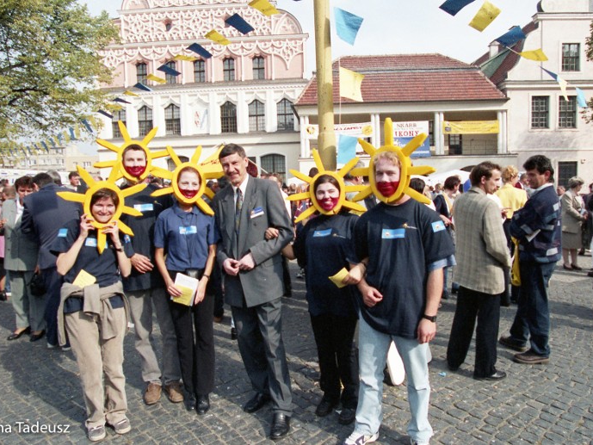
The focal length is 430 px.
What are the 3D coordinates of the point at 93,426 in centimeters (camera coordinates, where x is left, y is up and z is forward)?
(152, -153, 330)

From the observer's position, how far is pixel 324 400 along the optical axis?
356cm

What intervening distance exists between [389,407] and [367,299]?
1.32m

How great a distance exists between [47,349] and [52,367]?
64 centimetres

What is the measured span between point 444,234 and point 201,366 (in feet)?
7.37

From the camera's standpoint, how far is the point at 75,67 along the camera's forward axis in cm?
1785

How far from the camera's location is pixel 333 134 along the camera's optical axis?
4229 mm

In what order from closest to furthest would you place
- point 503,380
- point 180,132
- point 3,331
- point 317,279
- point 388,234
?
point 388,234
point 317,279
point 503,380
point 3,331
point 180,132

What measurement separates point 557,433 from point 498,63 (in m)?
29.7

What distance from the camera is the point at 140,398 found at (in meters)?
3.95

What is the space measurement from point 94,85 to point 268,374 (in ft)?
63.6

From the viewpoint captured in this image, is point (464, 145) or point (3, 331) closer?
point (3, 331)

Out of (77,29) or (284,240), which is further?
(77,29)

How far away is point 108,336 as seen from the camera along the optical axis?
3328 millimetres

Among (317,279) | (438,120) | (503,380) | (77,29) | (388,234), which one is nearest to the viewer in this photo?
(388,234)

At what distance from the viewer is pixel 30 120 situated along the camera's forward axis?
18.2 metres

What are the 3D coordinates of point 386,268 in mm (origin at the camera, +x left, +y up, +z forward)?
(-584, -297, 2812)

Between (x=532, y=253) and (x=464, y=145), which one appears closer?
(x=532, y=253)

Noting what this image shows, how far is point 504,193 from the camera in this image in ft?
22.0

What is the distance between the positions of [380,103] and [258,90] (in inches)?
359

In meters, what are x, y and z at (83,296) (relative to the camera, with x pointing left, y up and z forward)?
(1.55, -0.54, 3.20)

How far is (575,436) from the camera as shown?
3104 mm

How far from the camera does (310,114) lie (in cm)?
2486
